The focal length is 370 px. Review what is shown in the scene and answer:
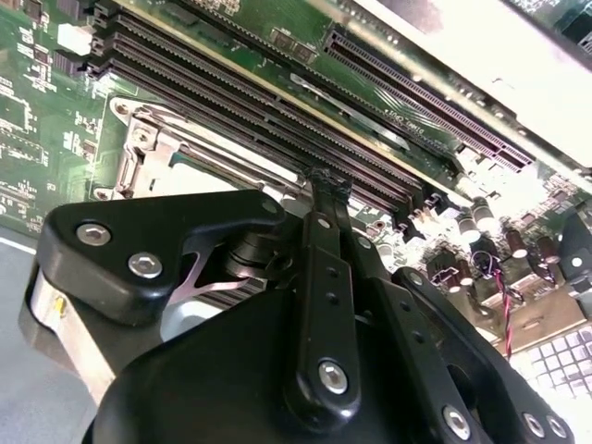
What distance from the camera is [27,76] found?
0.475 feet

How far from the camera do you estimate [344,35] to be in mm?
113

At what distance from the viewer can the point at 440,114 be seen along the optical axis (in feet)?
0.42

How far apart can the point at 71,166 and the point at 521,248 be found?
0.700ft

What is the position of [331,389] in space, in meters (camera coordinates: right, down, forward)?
(0.006, 0.028, 0.060)

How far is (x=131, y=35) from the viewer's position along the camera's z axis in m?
0.13

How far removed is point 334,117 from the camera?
0.14 m

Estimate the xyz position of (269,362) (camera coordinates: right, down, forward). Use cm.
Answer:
(-0.5, 2.6, 6.8)

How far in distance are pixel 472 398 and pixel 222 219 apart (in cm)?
7.6

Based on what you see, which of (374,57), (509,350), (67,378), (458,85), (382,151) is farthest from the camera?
(67,378)

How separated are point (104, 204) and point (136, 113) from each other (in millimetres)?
81

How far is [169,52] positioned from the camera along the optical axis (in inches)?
5.20

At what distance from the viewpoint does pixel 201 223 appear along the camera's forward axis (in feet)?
0.30

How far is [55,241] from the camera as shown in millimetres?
68

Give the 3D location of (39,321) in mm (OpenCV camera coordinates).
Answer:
(-55, 22, 79)

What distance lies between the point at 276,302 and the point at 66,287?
42mm

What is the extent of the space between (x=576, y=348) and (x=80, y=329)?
18.6 centimetres

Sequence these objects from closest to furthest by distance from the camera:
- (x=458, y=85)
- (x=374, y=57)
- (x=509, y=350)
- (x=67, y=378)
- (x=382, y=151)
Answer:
(x=458, y=85) < (x=374, y=57) < (x=382, y=151) < (x=509, y=350) < (x=67, y=378)

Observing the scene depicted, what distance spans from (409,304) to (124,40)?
0.413 feet

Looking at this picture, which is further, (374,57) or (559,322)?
(559,322)

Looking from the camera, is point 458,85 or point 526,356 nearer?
point 458,85

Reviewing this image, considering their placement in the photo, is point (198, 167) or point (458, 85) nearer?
point (458, 85)

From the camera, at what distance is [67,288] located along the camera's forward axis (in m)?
0.07
